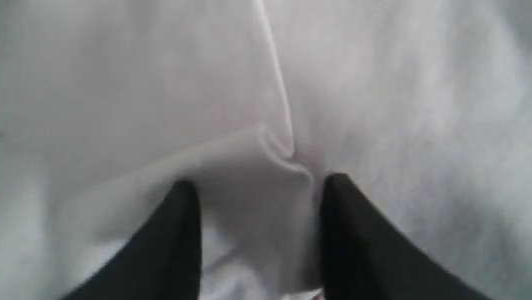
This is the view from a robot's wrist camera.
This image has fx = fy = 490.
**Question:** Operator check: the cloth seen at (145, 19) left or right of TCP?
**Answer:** left

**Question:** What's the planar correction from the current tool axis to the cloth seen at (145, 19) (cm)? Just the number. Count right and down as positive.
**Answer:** (-3.4, -4.1)

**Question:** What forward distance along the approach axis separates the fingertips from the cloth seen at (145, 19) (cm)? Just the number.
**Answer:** 4.3

